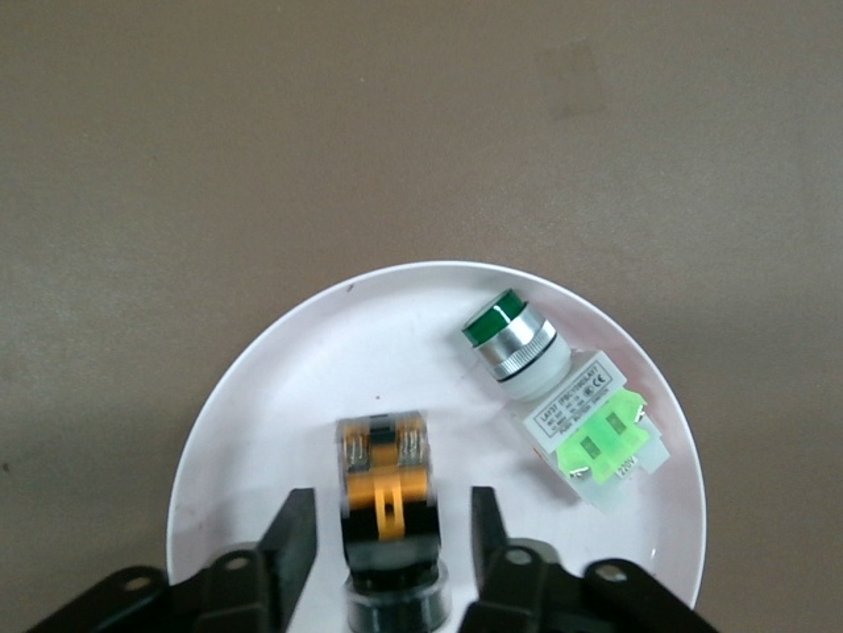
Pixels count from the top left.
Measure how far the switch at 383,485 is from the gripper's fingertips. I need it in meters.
I'd put it at 0.022 m.
